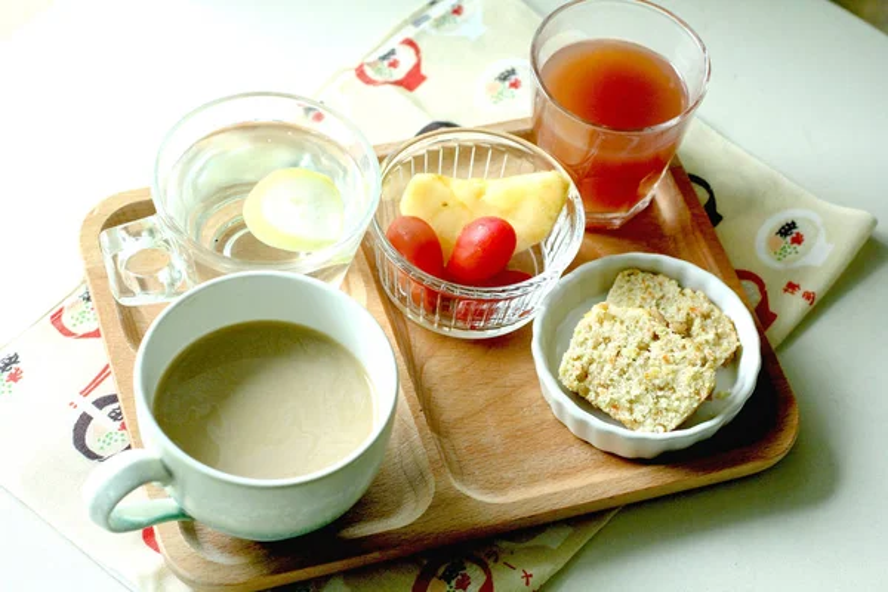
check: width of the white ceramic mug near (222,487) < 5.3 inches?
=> Yes.
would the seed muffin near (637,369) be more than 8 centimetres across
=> No.
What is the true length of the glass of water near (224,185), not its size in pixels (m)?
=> 0.125 metres.
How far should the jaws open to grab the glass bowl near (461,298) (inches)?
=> 3.6 inches.
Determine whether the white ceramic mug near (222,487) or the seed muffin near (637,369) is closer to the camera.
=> The white ceramic mug.
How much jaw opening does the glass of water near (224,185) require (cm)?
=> 7.8 centimetres.
